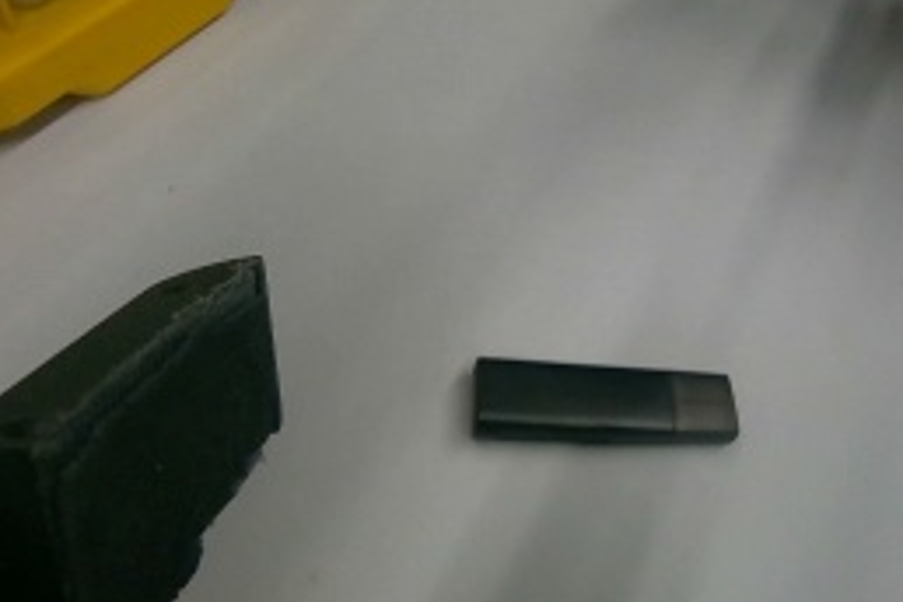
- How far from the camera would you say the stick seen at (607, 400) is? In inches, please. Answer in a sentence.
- From the lens, the stick seen at (607, 400) is about 6.6 inches away.
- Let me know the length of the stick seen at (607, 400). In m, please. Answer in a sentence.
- Tip to tip, the stick seen at (607, 400) measures about 0.059 metres.
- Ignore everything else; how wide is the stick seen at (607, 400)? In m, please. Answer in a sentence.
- A gripper closing on the stick seen at (607, 400) needs an opening of about 0.017 metres.
